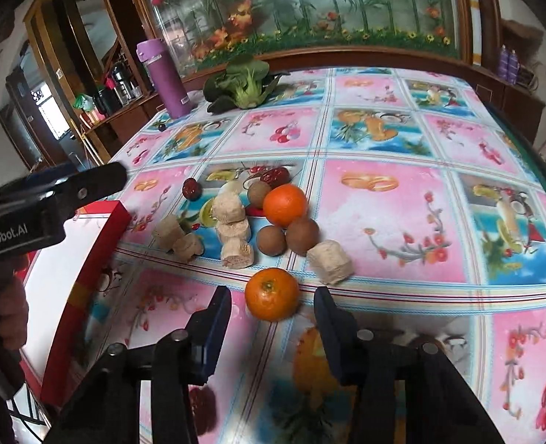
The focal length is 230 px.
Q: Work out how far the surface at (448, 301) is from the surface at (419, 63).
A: 124.5 centimeters
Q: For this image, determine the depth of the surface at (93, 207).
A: 24.4 centimeters
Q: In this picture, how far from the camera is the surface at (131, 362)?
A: 6.0 centimeters
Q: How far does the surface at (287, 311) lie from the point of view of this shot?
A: 12.0 centimeters
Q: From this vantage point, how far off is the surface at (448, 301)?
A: 11.0 centimeters
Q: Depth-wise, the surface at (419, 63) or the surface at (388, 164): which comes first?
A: the surface at (388, 164)
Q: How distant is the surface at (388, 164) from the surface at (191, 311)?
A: 22.0 centimeters
